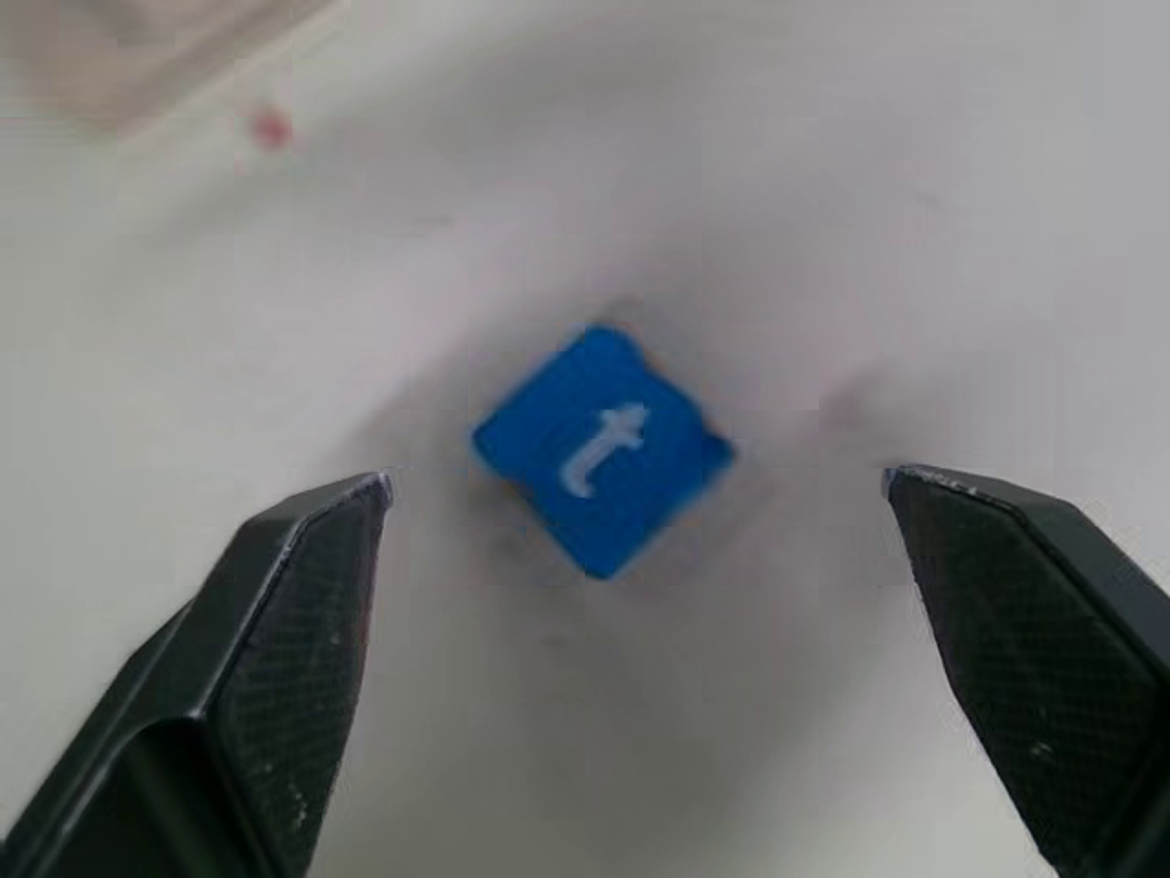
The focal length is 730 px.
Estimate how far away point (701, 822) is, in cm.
9.9
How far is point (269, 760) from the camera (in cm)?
6.3
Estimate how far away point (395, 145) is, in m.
0.126
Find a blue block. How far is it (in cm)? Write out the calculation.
Position in the image: (598, 439)
Opposite edges: (536, 374), (668, 518)
Size in the image = √((668 - 536)² + (518 - 374)²) = 195 px
Real size ≈ 3.1 cm
Depth = focal length · real size / size in the image = 730 · 3.1 / 195 = 11.6 cm
